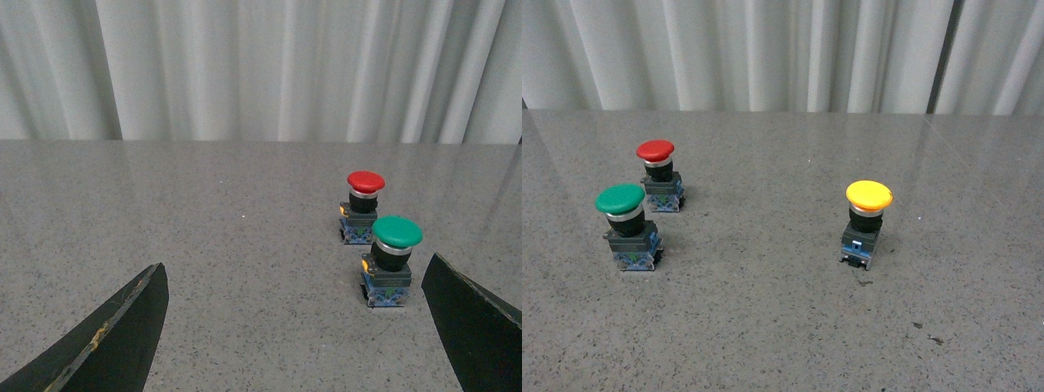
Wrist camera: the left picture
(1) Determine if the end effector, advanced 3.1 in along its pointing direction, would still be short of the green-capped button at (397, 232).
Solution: yes
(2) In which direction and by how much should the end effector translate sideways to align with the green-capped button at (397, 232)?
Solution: right by 4.0 in
